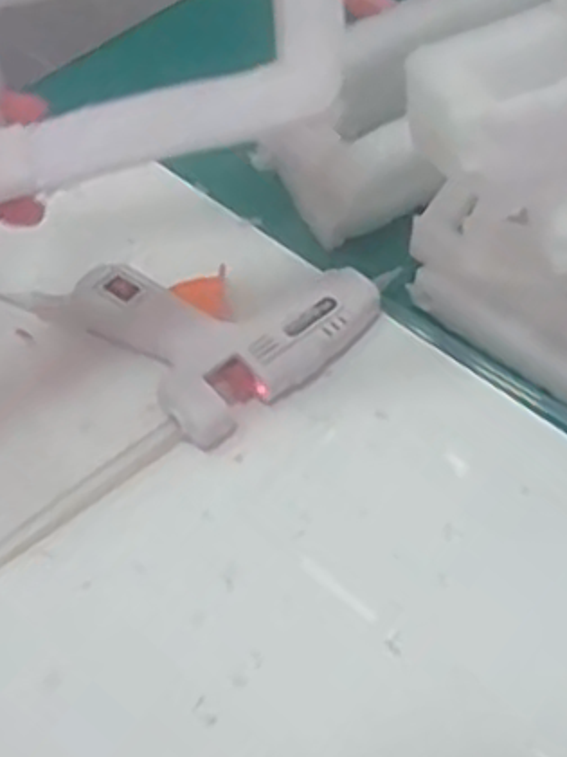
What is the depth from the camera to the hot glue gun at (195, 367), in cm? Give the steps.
Opposite edges: (9, 300), (379, 307)
True size across the line of sight ~ 18.6 cm
Apparent size = sqrt((379 - 9)**2 + (307 - 300)**2) = 370 px
Focal length ~ 1070 px
Distance = focal length * true size / apparent size = 1070 * 18.6 / 370 = 53.8 cm
